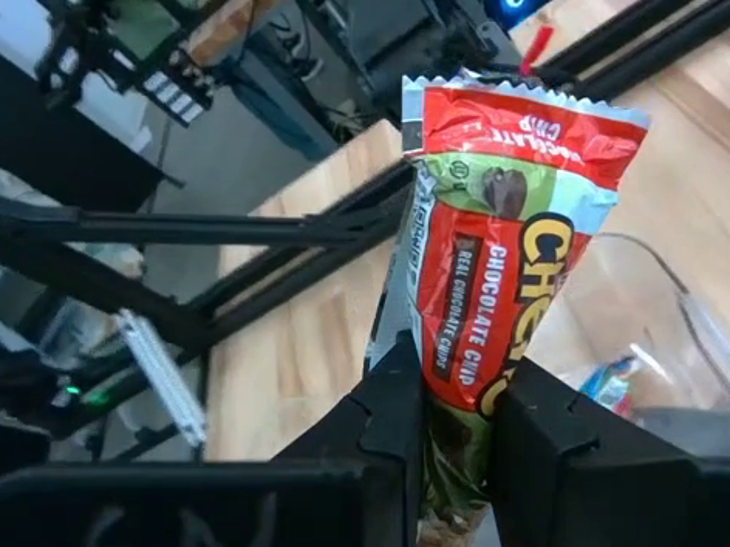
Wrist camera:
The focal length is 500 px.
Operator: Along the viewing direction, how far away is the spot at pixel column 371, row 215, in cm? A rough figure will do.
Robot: around 49 centimeters
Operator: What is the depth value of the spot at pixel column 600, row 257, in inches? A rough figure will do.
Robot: around 14 inches
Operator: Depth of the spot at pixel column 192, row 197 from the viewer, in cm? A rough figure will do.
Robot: around 292 centimeters
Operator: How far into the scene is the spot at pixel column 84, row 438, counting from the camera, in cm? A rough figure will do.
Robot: around 68 centimeters
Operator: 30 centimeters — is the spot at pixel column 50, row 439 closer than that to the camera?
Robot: no
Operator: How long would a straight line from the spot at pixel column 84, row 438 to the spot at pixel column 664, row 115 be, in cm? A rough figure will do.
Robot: around 74 centimeters
